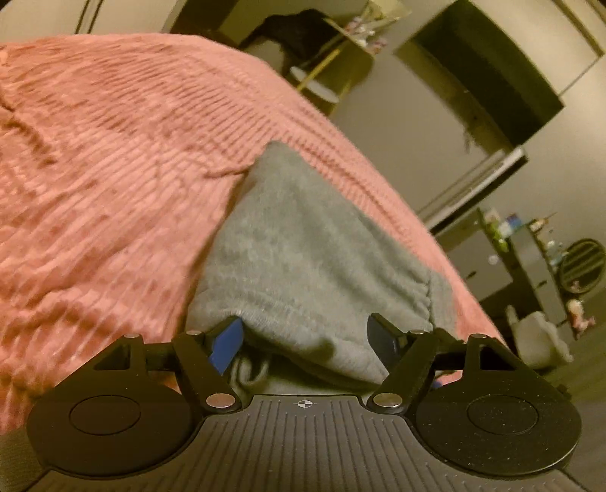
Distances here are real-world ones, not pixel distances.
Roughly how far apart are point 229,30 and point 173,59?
225.6 centimetres

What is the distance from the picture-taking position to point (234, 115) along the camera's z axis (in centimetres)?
42.1

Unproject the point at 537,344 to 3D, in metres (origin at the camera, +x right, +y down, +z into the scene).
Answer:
(1.393, 0.556, 1.216)

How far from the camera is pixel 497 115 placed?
1359 mm

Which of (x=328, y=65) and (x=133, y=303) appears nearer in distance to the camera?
(x=133, y=303)

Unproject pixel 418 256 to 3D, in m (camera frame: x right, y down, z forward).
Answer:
(0.229, 0.009, 0.544)

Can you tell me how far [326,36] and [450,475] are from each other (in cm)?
205.1

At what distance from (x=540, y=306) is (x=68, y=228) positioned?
2.117 m

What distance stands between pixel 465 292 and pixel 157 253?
0.681 meters

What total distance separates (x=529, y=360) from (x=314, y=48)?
2.416 meters

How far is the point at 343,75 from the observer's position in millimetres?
1691

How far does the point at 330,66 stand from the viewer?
168.9cm

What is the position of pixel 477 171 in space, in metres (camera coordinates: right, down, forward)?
(1.171, -0.544, 1.623)

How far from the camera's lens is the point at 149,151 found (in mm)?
285

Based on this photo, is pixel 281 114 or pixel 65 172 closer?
pixel 65 172

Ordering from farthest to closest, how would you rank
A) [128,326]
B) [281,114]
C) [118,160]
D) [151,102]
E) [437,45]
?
[437,45] → [281,114] → [151,102] → [118,160] → [128,326]

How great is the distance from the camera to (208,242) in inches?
10.70

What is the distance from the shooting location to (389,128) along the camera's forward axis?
180.1 centimetres

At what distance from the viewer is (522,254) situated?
4.464 feet

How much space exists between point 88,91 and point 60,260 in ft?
0.830

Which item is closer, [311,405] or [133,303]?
[311,405]

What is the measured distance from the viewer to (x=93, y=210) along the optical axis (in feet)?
0.670

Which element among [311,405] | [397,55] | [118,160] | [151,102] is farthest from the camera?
[397,55]
